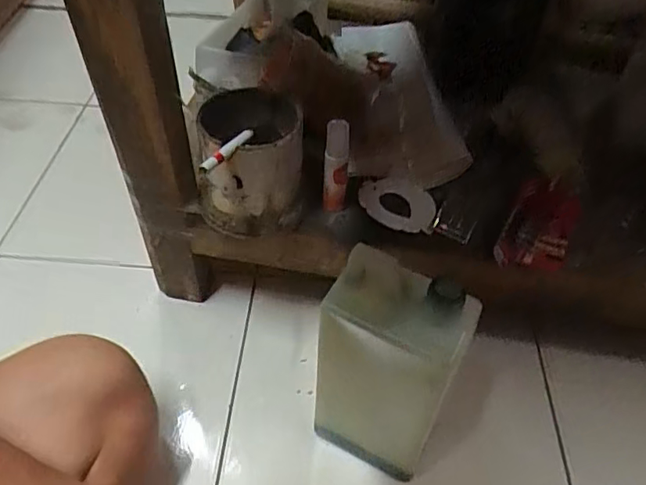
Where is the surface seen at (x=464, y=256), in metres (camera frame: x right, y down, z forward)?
(0.124, 0.013, 0.482)

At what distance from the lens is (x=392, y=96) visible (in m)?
0.61

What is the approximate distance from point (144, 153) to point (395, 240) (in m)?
0.22

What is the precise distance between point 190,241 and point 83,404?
182 mm

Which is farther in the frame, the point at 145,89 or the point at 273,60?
the point at 273,60

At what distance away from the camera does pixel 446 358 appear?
13.28 inches

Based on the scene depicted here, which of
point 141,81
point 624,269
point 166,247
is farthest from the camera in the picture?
point 166,247

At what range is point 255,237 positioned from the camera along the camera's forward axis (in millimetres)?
472

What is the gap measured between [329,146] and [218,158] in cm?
9.9

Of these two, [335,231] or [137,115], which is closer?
[137,115]

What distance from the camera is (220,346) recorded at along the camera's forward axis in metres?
0.56

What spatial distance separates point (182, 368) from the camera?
557mm

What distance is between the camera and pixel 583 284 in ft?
1.54

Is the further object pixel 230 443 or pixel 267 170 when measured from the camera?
pixel 230 443

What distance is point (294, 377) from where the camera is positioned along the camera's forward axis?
1.773ft

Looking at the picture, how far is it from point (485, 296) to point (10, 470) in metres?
0.37

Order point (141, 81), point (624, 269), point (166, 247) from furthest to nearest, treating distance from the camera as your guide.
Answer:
point (166, 247) > point (624, 269) > point (141, 81)

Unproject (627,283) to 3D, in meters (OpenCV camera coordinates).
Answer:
(0.258, 0.035, 0.469)

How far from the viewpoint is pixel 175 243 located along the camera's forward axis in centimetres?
52.5

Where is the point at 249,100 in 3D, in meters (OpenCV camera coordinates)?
(-0.062, -0.120, 0.467)

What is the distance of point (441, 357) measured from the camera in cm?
33.8

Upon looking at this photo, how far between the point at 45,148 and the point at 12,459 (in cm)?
58.6

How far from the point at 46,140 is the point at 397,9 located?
0.62 meters
